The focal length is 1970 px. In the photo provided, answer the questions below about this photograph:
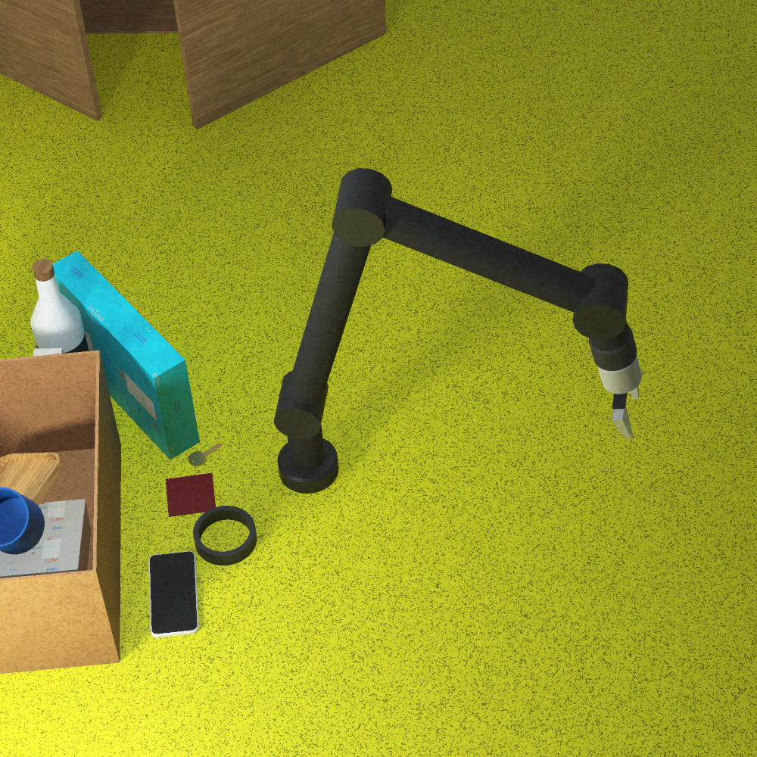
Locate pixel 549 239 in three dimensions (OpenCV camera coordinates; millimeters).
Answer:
(288, -233, 3307)

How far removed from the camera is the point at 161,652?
2.801m

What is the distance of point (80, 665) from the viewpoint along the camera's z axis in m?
2.789

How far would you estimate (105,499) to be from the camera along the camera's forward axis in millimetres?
2798

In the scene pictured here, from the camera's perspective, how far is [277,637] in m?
2.808

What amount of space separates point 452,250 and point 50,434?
792mm

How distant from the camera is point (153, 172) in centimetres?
345.9

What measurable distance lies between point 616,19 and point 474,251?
126.2 cm

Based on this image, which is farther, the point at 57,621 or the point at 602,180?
the point at 602,180

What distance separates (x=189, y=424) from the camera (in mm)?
3007

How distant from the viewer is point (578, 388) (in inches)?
121.62

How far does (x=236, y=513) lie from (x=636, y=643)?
620mm

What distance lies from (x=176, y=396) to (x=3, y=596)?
44.5 cm

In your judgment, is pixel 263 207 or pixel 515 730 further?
pixel 263 207

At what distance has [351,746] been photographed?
2.688m

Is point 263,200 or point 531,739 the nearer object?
point 531,739

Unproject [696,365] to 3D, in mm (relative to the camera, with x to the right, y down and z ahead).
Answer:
(501, -21, 3110)

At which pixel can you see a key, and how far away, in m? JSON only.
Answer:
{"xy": [201, 456], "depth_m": 3.030}
